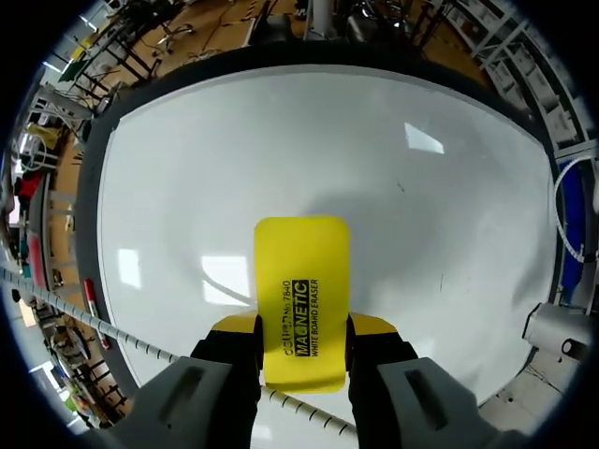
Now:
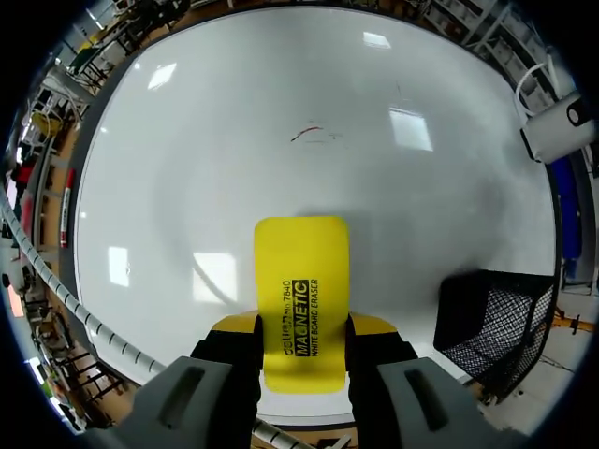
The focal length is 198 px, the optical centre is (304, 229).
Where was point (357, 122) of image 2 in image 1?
hidden
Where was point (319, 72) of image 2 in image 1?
[366, 284]
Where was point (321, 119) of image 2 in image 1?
hidden
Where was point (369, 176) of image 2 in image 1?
hidden
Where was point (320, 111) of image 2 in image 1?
hidden
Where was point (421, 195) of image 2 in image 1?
hidden
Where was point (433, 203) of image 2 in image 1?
hidden
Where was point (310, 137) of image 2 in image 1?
hidden
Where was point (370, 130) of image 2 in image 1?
hidden
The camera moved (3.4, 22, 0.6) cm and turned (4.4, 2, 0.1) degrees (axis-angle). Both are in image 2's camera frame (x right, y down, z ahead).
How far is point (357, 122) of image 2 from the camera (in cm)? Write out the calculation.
Match in image 1: hidden, so can't triangulate
Depth ≈ 14.9 cm
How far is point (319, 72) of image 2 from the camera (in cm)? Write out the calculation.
Match in image 1: (366, 284)
Lens distortion: too large to triangulate
Depth ≈ 15.4 cm
